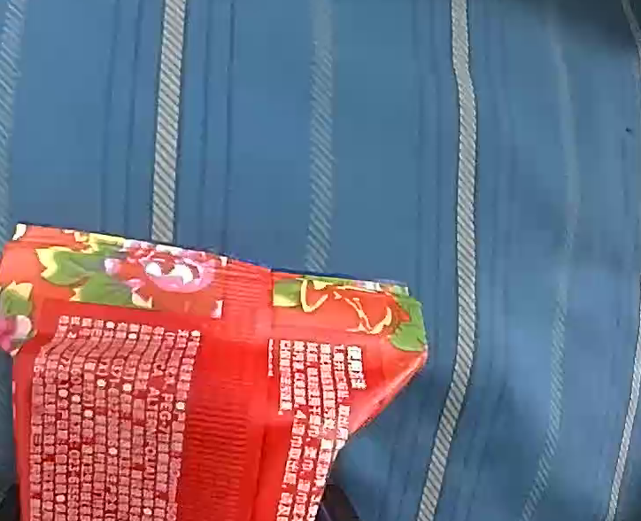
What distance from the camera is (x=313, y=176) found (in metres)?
0.139

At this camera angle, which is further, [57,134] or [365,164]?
[365,164]

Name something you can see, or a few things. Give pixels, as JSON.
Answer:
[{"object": "red snack packet", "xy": [158, 457]}]

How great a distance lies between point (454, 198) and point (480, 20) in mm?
57

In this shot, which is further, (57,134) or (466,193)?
(466,193)

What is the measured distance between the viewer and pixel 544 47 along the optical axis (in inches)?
6.22

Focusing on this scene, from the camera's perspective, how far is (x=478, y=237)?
152 millimetres

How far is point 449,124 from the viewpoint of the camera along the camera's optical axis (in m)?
0.149

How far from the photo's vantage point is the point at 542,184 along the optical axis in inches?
6.22

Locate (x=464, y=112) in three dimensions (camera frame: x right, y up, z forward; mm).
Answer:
(43, 43, 150)

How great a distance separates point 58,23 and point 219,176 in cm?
5.9

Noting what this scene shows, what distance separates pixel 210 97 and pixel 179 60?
1.3 cm

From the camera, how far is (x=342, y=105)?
0.461ft

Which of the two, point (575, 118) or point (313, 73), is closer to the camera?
point (313, 73)

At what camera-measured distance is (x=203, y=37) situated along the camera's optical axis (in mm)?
130

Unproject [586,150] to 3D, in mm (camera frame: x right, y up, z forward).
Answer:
(89, 38, 162)

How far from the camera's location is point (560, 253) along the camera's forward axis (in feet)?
0.527

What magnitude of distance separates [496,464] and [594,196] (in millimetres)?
90
